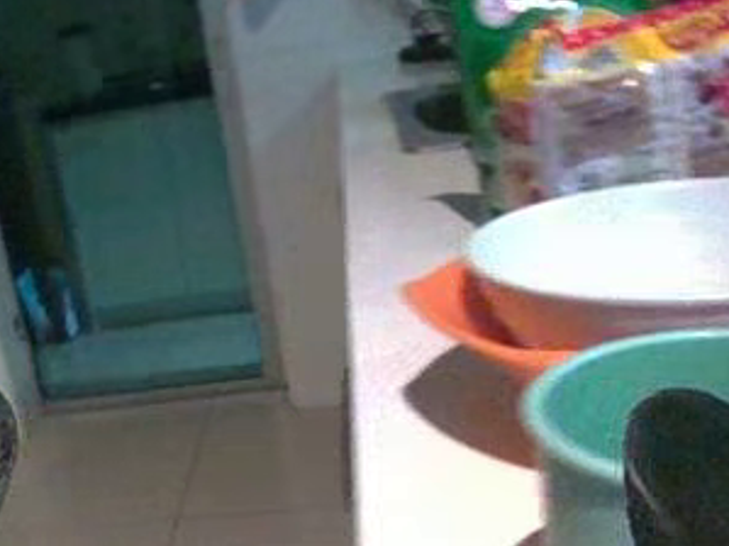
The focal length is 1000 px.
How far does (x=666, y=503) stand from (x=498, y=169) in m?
0.514

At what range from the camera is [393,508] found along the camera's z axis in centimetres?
35.9

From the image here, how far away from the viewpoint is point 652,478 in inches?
3.86

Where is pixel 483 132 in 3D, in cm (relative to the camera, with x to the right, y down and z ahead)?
(7.2, -8.5, 63.2)

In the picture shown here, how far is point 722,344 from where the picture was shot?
0.874ft

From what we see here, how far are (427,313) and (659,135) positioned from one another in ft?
0.700

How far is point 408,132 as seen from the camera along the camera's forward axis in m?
1.085

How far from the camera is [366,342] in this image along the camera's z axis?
0.521m

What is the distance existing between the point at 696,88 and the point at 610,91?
0.140 feet

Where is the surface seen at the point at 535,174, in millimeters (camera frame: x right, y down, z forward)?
(89, -52, 549)

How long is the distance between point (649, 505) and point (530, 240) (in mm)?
349

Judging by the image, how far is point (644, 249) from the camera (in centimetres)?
44.9

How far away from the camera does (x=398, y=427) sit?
0.420 meters

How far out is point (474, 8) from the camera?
0.627 m

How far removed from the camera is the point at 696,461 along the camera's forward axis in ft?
0.301

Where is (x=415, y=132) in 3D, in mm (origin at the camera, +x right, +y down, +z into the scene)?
(52, -146, 1076)
